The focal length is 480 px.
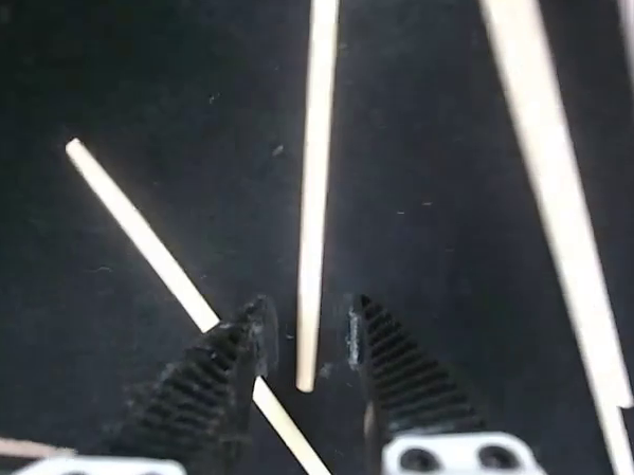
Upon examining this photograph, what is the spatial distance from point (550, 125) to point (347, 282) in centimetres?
7.9

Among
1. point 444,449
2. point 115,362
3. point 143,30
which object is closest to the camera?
point 444,449

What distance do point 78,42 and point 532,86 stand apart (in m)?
0.127

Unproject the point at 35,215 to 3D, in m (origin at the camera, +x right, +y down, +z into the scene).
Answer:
(-0.078, -0.006, 0.134)

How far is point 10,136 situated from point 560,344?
7.30 inches

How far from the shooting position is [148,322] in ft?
0.483

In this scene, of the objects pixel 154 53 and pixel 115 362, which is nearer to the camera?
pixel 154 53

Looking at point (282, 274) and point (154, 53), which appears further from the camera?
point (282, 274)

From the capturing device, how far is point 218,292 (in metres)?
0.148

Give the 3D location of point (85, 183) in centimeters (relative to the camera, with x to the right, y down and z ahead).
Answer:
(-6.4, -1.5, 13.3)

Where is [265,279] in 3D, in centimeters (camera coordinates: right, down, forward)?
(-1.6, 1.3, 14.9)

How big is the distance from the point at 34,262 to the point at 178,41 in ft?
0.243

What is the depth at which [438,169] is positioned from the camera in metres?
0.148

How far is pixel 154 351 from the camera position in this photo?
15.0cm

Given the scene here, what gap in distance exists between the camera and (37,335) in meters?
0.143

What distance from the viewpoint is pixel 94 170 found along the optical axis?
13.3cm

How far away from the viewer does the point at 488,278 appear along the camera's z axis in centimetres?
16.1

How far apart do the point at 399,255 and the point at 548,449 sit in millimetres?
103

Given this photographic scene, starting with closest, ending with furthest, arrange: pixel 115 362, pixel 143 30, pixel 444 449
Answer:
pixel 444 449 → pixel 143 30 → pixel 115 362

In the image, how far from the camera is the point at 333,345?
15.9 cm

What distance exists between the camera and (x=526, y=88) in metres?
0.144

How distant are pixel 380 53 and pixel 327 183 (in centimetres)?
3.9
